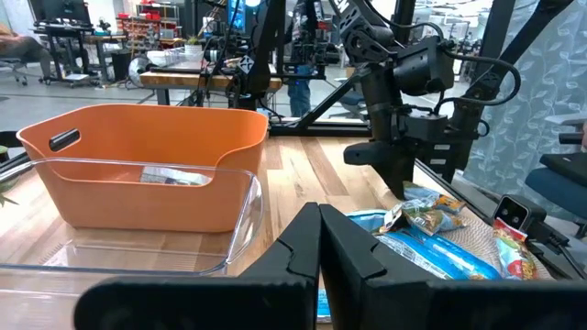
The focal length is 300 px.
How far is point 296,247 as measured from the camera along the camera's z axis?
7.0 cm

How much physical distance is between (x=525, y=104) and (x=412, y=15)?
1293 mm

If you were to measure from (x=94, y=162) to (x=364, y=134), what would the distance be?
59.4 cm

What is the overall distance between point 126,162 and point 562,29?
73.11 inches

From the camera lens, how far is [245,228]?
1.257ft

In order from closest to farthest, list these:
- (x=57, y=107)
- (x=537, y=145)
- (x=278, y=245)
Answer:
(x=278, y=245)
(x=537, y=145)
(x=57, y=107)

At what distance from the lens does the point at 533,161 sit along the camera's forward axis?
1.545m

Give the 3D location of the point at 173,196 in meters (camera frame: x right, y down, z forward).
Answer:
(-0.146, 0.034, 0.353)

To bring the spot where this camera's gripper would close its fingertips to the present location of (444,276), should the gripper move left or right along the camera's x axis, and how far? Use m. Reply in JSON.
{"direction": "right", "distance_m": 0.128}

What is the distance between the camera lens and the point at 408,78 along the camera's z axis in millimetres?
413

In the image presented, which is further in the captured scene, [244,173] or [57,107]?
[57,107]

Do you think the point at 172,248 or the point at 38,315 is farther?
the point at 172,248

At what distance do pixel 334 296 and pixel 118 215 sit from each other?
1.205 feet

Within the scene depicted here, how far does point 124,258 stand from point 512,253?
42.8cm

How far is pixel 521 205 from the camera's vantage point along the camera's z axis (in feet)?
1.234

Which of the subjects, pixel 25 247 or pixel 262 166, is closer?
pixel 25 247

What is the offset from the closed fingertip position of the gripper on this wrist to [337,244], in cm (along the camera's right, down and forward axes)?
(0.0, 0.0, -3.4)

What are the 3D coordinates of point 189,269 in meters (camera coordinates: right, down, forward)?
(-0.118, 0.112, 0.327)

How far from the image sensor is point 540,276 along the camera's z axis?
1.028ft

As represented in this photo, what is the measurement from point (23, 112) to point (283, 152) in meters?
3.414

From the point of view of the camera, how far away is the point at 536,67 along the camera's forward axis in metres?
1.479

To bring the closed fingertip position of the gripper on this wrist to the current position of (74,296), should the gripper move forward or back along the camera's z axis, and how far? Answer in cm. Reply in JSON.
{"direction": "forward", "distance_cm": 17.1}

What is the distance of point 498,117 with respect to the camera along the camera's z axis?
1.680m

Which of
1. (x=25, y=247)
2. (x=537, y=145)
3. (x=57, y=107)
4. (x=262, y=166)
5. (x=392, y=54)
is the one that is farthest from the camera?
(x=57, y=107)

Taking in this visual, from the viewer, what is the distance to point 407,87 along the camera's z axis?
0.421 meters

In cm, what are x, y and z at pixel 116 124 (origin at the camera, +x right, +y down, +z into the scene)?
(-30.2, -7.4, 49.5)

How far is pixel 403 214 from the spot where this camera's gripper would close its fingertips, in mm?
280
